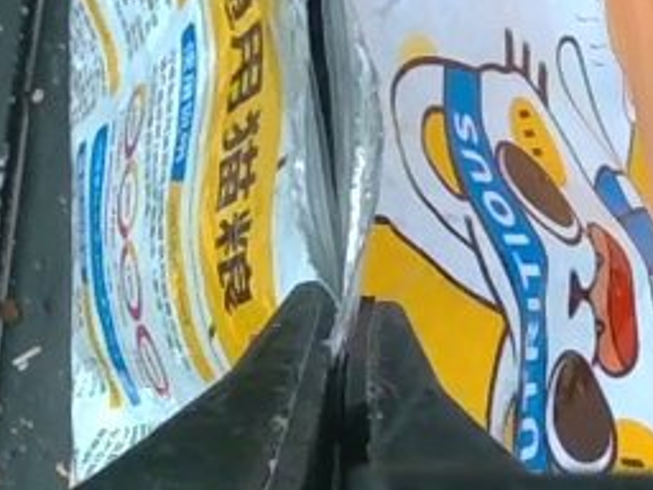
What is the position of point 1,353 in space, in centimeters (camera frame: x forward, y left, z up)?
(43.6, 12.6, -4.1)

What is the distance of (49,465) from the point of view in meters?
0.43

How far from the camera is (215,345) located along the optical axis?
19.0 cm

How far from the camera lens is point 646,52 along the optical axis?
0.43 metres

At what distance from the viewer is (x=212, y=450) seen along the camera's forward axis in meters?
0.09

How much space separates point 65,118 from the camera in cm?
45.0

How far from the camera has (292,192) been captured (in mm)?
166

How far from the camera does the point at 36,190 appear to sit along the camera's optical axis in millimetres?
445

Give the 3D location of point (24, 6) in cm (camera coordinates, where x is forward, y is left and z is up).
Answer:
(44.7, 12.2, 9.7)

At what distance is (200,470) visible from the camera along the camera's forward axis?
89 millimetres

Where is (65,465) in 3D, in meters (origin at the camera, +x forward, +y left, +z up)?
(0.430, 0.099, -0.084)

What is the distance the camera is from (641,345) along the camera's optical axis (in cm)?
22.5
